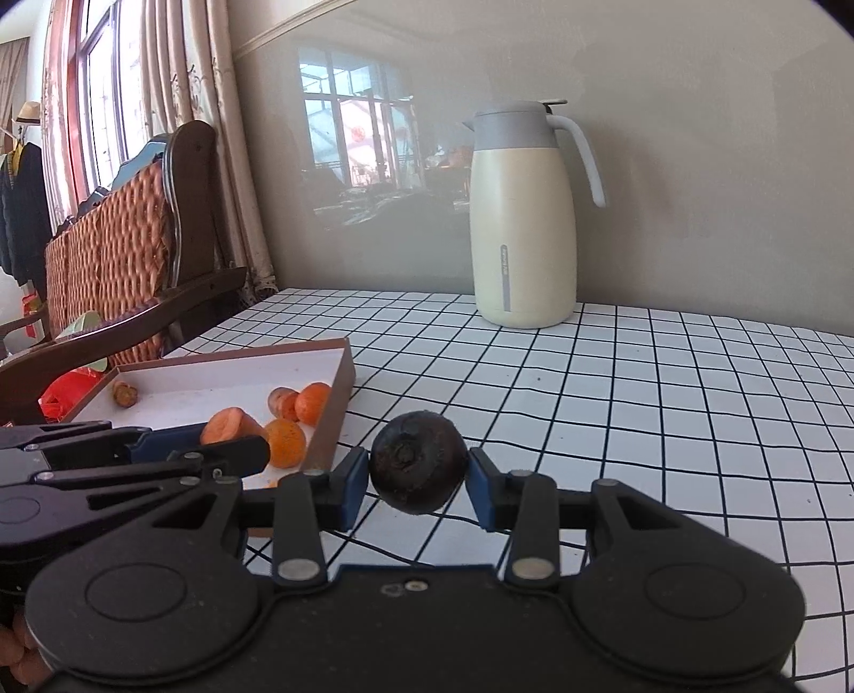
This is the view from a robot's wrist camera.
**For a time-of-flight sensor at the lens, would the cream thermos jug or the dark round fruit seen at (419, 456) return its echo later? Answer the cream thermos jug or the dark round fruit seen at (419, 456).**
the cream thermos jug

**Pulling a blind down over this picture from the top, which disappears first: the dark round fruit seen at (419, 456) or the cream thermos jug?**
the cream thermos jug

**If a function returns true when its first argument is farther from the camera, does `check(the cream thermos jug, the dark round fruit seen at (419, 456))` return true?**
yes

